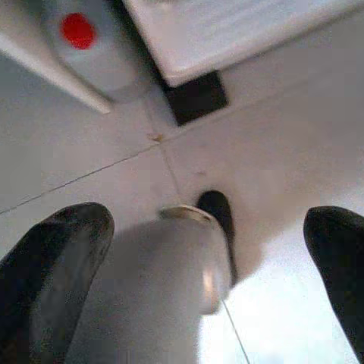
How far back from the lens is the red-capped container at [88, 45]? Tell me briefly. 41.3 centimeters.
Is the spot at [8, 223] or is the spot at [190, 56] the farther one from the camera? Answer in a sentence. The spot at [8, 223] is further away.
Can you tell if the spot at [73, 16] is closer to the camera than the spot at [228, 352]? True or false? True.
